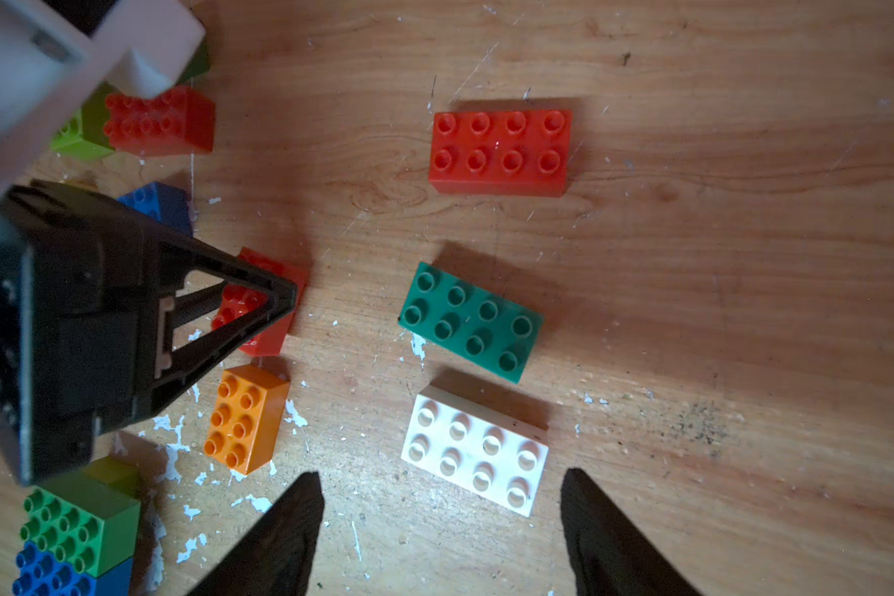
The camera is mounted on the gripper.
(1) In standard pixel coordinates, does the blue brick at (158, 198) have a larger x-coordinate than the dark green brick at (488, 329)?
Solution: No
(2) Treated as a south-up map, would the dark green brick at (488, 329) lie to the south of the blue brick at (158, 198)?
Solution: No
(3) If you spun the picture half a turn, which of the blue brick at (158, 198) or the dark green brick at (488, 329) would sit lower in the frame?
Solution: The blue brick
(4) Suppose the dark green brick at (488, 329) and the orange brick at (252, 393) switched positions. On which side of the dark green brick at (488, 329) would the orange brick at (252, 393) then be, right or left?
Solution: Right
